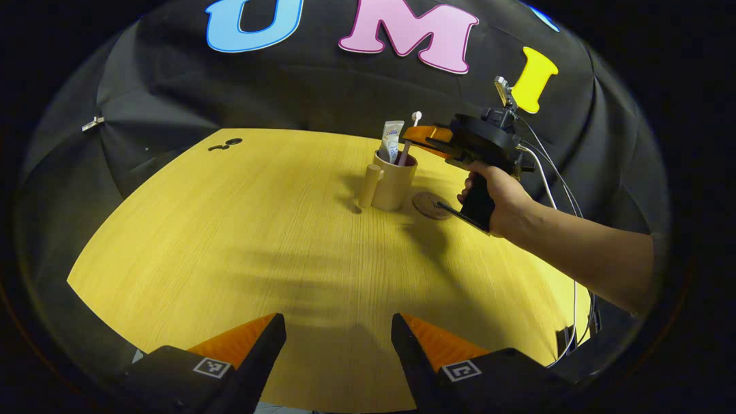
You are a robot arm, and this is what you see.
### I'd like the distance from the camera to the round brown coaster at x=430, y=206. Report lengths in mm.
441

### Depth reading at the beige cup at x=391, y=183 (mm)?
363

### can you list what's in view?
there's a table with a beige cup holding a tube and a toothbrush, a round coaster-like disc, some small dark items, a person's hand holding a black and orange gripper, and colorful letters on a black backdrop.

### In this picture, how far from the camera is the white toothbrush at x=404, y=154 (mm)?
351

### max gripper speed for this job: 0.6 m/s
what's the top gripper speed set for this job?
0.6 m/s

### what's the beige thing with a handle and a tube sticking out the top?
it's a cup or mug being used as a holder.

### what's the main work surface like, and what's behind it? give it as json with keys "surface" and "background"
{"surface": "yellowish wood-grain tabletop", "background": "black fabric with big colorful letters"}

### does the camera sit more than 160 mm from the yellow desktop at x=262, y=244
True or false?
True

